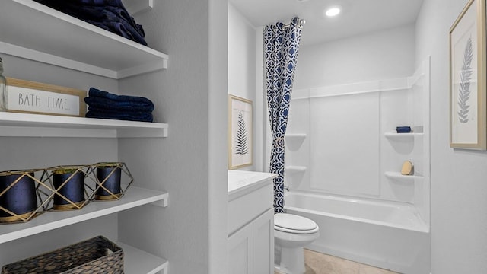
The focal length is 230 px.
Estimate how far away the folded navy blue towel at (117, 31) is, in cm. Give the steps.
Opposite edges: (87, 21), (147, 46)
Actual span: about 23.4 cm
Span in the image = sqrt((147 - 87)^2 + (46 - 21)^2) = 65 px
Depth = focal length * actual span / span in the image = 230 * 23.4 / 65 = 82.8 cm
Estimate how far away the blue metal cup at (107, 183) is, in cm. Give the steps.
Opposite edges: (108, 162), (108, 199)
Actual span: about 14.1 cm
Span in the image = 199 - 162 = 37 px
Depth = focal length * actual span / span in the image = 230 * 14.1 / 37 = 87.6 cm
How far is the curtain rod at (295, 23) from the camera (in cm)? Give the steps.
Opposite edges: (283, 23), (305, 23)
Actual span: about 25.9 cm
Span in the image = 305 - 283 = 22 px
Depth = focal length * actual span / span in the image = 230 * 25.9 / 22 = 270.8 cm
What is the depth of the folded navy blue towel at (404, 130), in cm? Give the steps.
Opposite edges: (395, 129), (411, 129)
Actual span: about 17.5 cm
Span in the image = 411 - 395 = 16 px
Depth = focal length * actual span / span in the image = 230 * 17.5 / 16 = 251.6 cm
